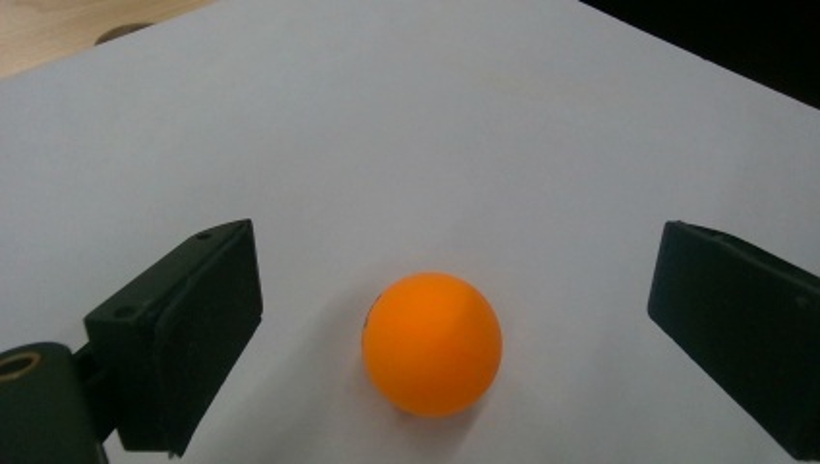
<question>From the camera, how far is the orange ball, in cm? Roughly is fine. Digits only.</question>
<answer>11</answer>
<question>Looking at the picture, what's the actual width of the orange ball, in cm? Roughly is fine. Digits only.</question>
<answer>4</answer>
